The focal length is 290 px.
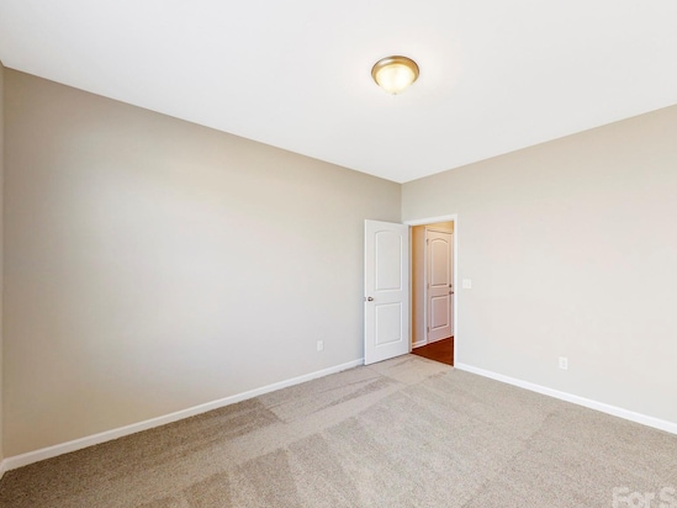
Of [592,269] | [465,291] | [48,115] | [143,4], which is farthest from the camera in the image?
[465,291]

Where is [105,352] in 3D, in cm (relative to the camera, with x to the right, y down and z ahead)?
(-177, 76, 221)

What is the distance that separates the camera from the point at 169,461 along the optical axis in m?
1.96

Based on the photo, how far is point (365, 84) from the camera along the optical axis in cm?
207

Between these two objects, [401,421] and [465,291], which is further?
[465,291]

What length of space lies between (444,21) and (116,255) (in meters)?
2.70

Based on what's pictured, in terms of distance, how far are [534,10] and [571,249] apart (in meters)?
2.20

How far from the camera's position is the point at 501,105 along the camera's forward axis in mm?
2305

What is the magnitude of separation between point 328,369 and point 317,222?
1804 millimetres

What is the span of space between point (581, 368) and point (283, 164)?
12.0 ft

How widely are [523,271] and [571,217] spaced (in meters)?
0.70

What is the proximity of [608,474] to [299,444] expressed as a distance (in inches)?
80.8

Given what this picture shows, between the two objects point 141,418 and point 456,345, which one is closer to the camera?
point 141,418

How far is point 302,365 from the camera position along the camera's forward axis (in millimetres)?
3274

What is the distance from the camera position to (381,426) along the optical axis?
2328mm

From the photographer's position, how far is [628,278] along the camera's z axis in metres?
2.43

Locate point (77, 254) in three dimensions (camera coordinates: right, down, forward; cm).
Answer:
(-189, 1, 213)

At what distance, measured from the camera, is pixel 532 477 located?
1709 mm

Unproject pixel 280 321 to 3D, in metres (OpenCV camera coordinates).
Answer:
(-0.63, 0.75, 3.13)

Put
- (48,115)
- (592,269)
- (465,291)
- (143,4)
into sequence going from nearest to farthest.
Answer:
1. (143,4)
2. (48,115)
3. (592,269)
4. (465,291)

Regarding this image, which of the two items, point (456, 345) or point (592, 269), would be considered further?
point (456, 345)

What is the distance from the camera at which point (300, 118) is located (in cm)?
258

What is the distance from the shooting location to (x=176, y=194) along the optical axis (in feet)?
8.38
